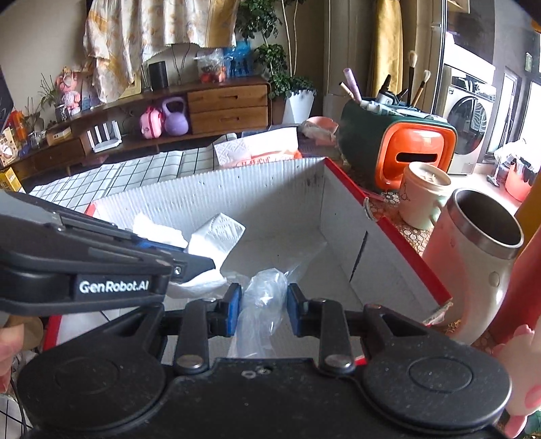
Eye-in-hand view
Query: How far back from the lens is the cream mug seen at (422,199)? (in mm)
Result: 287 mm
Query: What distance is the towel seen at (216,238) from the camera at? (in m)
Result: 0.159 m
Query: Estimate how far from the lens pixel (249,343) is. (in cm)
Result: 12.1 cm
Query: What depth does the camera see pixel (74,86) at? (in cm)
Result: 123.7 cm
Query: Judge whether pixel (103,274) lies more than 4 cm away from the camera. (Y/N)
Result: Y
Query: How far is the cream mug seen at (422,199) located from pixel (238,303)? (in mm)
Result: 284 mm
